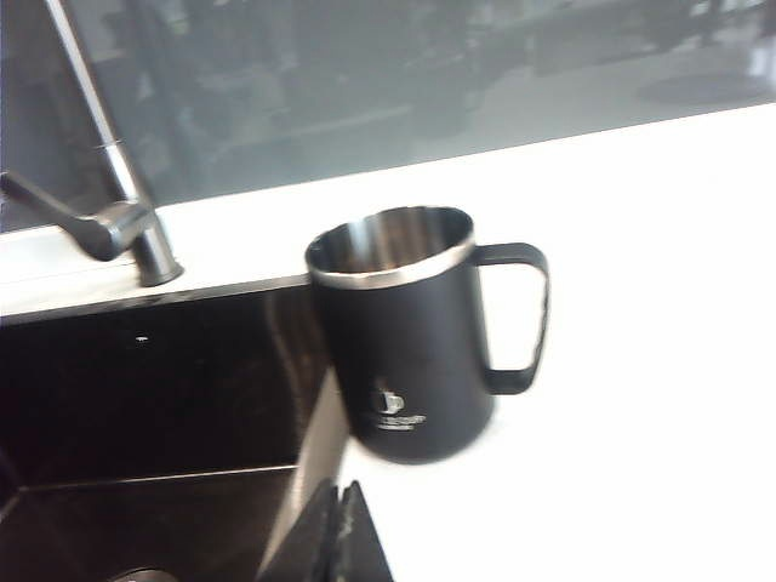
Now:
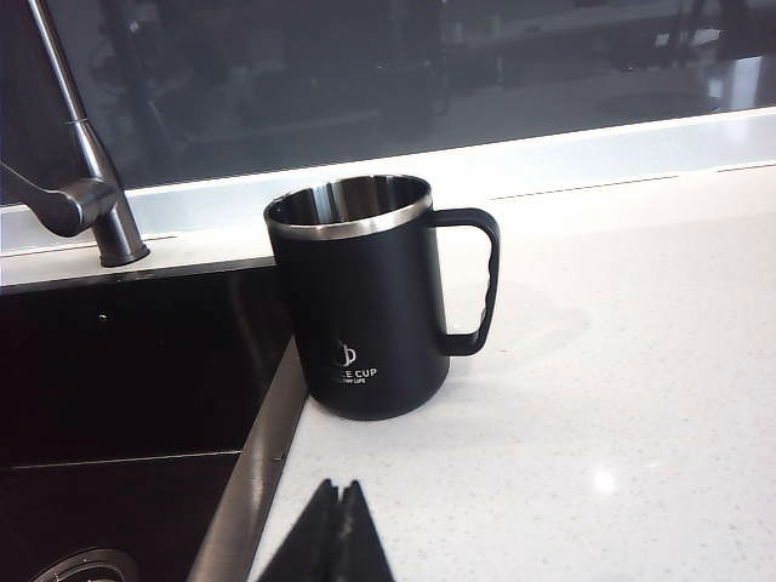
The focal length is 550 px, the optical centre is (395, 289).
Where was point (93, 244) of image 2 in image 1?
[132, 262]
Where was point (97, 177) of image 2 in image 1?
[130, 199]
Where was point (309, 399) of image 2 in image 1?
[352, 439]
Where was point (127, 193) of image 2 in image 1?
[161, 210]
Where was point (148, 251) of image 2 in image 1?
[183, 270]
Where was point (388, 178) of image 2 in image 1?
[429, 210]
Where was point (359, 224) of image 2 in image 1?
[402, 272]
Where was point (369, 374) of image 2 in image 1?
[415, 421]
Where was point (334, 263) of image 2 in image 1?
[375, 312]
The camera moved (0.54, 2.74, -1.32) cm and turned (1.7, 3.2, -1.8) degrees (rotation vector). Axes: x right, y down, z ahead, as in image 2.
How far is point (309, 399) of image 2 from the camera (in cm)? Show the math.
Match in image 1: (352, 439)
Lens distortion: small
Without the rotation = (352, 439) rotated by (-1.7, -3.2, 1.8) degrees = (315, 456)
Disparity in y = 456 − 399 = 57 px
Pixels from centre = 456 − 289 = 167 px
Depth = (focal length × move down − pixels from centre × move ahead) / disparity = (550 × 2.74 − 167 × (-1.32)) / 57 = (1507 − (-220.44)) / 57 = 1727.44 / 57 = 30.3 cm
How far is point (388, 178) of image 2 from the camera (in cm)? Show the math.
Match in image 1: (429, 210)
Lens distortion: small
Without the rotation = (429, 210) rotated by (-1.7, -3.2, 1.8) degrees = (400, 227)
Disparity in y = 227 − 178 = 49 px
Pixels from centre = 227 − 289 = -62 px
Depth = (focal length × move down − pixels from centre × move ahead) / disparity = (550 × 2.74 − (-62) × (-1.32)) / 49 = (1507 − 81.84) / 49 = 1425.16 / 49 = 29.1 cm
